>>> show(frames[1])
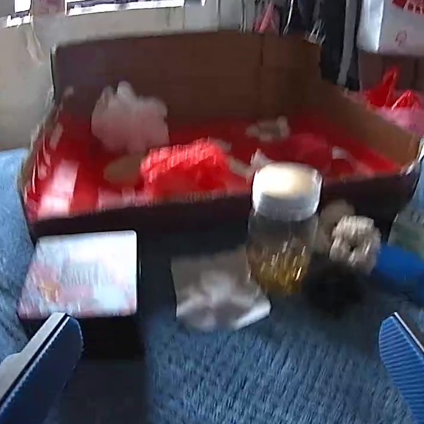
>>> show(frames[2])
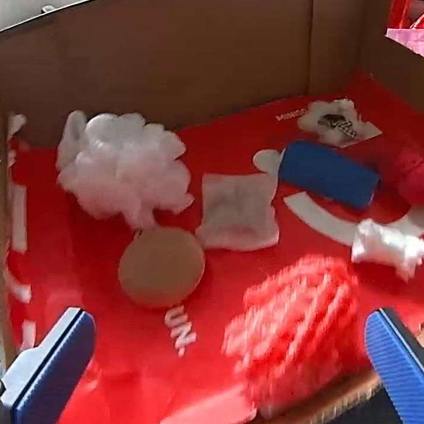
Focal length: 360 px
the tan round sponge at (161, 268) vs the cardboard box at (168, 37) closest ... The tan round sponge
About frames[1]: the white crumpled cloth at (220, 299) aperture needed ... 2 inches
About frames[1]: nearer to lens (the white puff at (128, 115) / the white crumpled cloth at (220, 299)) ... The white crumpled cloth
